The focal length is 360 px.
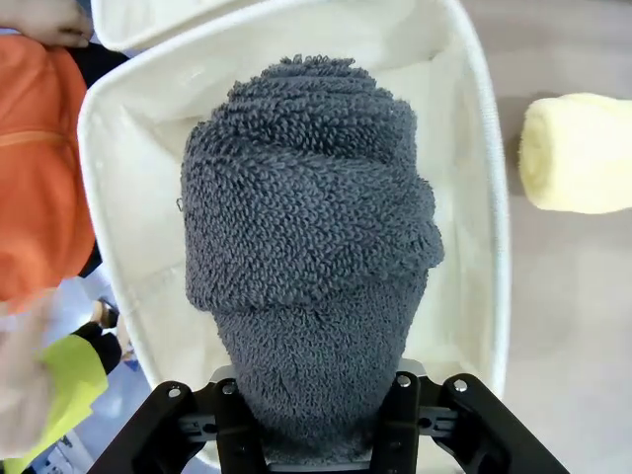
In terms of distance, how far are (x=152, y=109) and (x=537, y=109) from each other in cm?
25.7

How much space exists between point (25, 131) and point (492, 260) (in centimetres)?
47.9

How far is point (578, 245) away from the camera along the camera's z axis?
24.5 cm

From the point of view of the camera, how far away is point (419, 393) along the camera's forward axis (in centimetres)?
10.1

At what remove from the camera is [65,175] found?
1.227 ft

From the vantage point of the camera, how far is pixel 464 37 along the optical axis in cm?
11.8

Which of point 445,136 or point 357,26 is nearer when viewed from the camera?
point 357,26

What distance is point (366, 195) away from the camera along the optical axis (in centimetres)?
7.6

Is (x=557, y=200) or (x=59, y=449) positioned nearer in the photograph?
(x=557, y=200)

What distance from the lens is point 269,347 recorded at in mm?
85

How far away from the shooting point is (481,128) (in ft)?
0.425

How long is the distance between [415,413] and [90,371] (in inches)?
62.60

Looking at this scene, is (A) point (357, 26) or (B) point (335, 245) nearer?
(B) point (335, 245)

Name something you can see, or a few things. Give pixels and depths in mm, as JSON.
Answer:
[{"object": "dark grey towel", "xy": [311, 226], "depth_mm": 75}]

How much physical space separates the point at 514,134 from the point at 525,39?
3.15 inches

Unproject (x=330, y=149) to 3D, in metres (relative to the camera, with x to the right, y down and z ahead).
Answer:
(0.003, -0.020, 0.077)

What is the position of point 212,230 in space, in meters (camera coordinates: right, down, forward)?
(-0.023, -0.003, 0.078)

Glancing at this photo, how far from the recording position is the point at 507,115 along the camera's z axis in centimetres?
23.5
